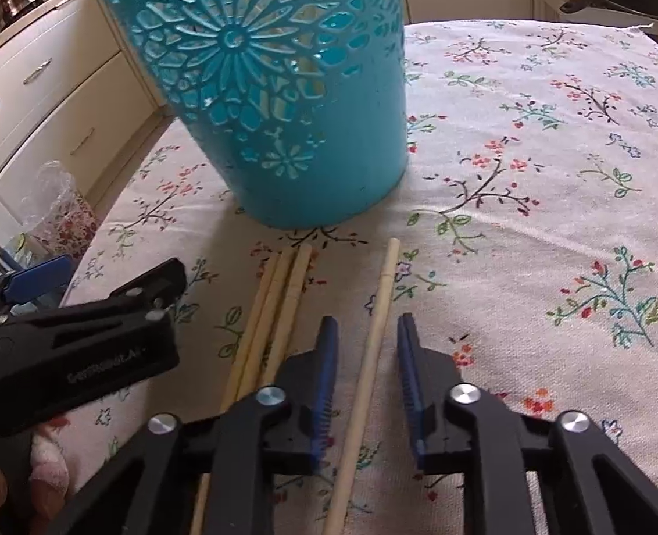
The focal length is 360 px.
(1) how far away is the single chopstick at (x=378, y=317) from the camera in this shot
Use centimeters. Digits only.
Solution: 13.3
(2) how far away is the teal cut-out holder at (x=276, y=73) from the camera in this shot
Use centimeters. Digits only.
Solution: 10.4
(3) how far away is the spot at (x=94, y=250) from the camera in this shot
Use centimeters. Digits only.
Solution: 21.6
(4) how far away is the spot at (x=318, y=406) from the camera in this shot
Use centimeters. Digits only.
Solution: 8.4
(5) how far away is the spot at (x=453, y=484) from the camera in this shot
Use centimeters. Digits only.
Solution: 9.2
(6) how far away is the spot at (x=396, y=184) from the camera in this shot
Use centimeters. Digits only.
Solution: 17.3
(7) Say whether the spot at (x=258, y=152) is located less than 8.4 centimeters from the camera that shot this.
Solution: No
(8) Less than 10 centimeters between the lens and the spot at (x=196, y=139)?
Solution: No
